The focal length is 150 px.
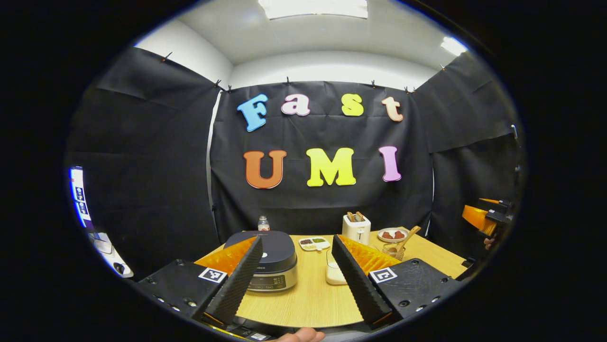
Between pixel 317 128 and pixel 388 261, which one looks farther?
pixel 317 128

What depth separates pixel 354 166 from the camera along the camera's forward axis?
38.32 inches

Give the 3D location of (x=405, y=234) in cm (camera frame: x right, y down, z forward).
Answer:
(57.6, 39.2, 63.4)

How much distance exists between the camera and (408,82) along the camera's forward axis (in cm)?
97.5

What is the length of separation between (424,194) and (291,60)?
1.860 metres

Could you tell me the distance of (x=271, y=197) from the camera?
96.3cm

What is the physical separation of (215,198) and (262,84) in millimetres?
1110

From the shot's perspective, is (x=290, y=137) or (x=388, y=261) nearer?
(x=388, y=261)

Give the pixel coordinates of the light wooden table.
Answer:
(308, 299)

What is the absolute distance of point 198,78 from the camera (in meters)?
0.725

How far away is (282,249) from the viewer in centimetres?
35.3

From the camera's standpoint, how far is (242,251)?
105 millimetres

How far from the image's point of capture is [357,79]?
3.532ft

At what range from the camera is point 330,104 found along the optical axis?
1.006 meters

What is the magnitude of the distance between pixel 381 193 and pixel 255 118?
1.093 m

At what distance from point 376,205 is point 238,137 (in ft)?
3.729

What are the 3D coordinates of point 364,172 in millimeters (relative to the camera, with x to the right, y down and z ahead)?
(420, -6, 962)

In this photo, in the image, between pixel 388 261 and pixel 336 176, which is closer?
pixel 388 261
